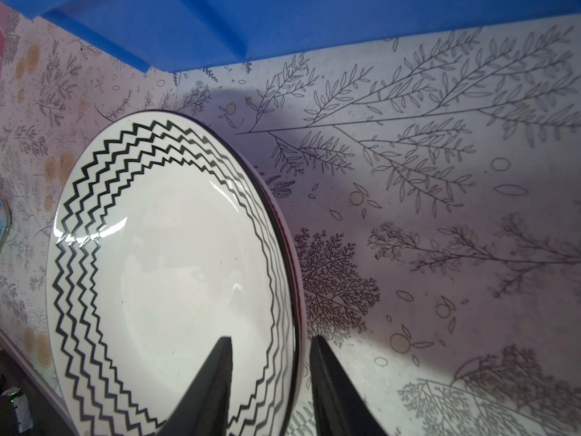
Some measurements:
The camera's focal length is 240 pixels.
The zigzag-rimmed white plate @ x=175, y=270 would fall on which page of a book spread, right or left, if the image is printed as-is?

left

Cutting the print down the middle and keeping only the right piece, would you still have most of the blue plastic bin @ x=177, y=35?

no

